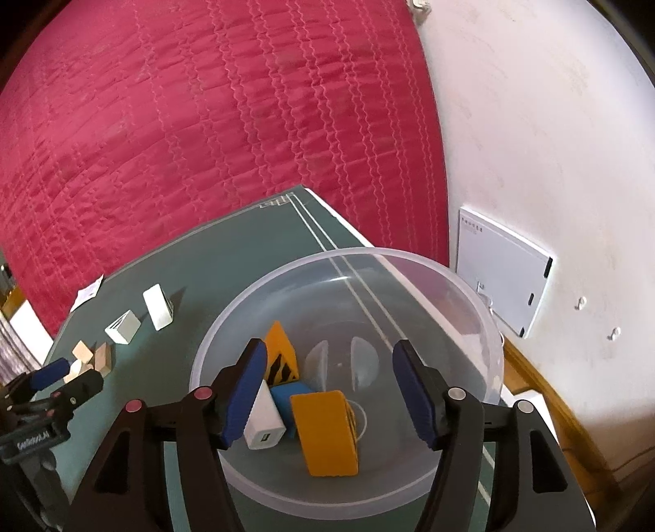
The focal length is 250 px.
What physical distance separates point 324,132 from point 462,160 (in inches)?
18.14

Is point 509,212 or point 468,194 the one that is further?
point 468,194

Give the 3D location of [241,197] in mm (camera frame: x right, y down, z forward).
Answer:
(-230, -215, 620)

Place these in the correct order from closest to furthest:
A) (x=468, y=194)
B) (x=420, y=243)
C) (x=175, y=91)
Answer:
(x=175, y=91)
(x=468, y=194)
(x=420, y=243)

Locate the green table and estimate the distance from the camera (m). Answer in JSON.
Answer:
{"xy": [254, 246], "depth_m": 0.399}

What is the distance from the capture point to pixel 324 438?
4.87 inches

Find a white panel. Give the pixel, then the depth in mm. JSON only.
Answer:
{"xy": [503, 274], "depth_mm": 697}

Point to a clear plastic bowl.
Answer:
(450, 287)

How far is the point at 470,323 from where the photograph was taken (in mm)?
167

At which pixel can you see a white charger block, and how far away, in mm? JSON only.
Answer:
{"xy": [264, 426], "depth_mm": 135}

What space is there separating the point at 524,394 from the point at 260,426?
958mm

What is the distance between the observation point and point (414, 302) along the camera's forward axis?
0.224 meters

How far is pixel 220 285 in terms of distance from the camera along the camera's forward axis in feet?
1.086

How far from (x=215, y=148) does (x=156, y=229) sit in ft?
0.896

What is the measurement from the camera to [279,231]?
42.1 cm

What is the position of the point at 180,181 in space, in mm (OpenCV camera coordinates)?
(-385, -251, 546)

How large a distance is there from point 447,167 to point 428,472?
0.918 meters

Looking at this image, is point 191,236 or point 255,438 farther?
point 191,236

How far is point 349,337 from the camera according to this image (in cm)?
21.1

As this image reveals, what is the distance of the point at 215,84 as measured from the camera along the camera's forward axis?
1.466 ft

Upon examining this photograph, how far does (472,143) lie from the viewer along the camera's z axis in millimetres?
608
